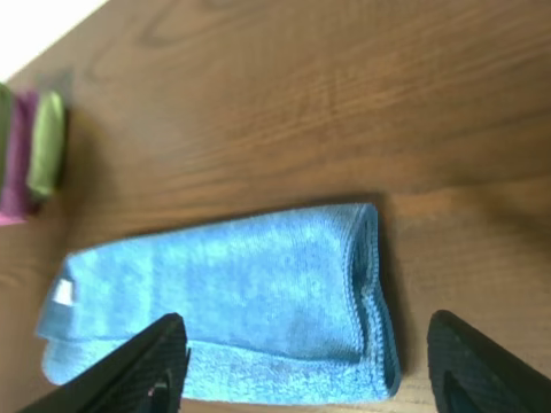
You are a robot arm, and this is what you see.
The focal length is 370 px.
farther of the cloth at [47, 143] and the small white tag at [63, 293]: cloth
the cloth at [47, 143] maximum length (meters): 0.134
